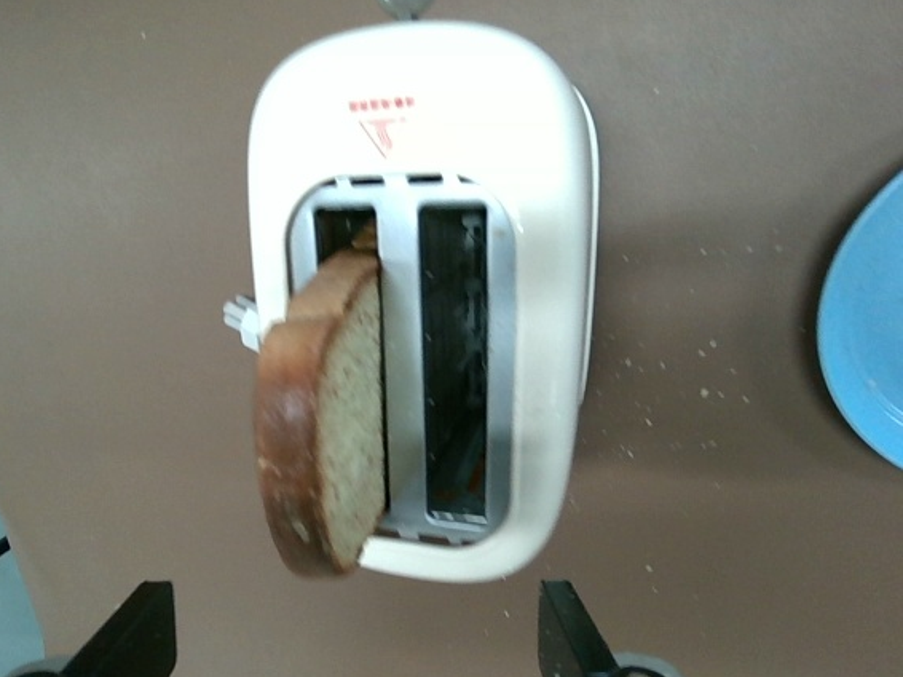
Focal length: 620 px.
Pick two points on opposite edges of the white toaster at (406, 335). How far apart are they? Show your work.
True size ~ 21.7 cm
Endpoints: (376, 569), (448, 23)
Apparent size = sqrt((448 - 376)**2 + (569 - 23)**2) = 551 px
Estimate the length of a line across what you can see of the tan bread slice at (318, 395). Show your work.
True size ~ 9.9 cm
Endpoints: (315, 277), (323, 574)
Apparent size = sqrt((323 - 315)**2 + (574 - 277)**2) = 297 px
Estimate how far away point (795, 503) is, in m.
0.367
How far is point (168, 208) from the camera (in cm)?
43.5
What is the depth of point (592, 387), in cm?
38.3
